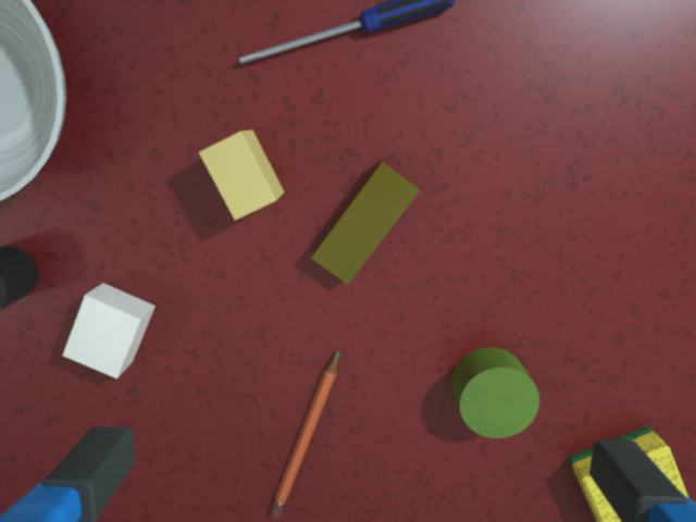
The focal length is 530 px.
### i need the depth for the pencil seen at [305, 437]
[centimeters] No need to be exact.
Somewhere near 34 centimeters.

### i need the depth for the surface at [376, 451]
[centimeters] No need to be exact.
Somewhere near 36 centimeters.

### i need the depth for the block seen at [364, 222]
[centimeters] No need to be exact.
Somewhere near 30 centimeters.

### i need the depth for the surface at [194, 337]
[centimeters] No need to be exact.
Somewhere near 34 centimeters.

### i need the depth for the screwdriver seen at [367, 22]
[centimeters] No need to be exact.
Somewhere near 28 centimeters.

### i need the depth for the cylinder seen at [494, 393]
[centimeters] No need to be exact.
Somewhere near 31 centimeters.

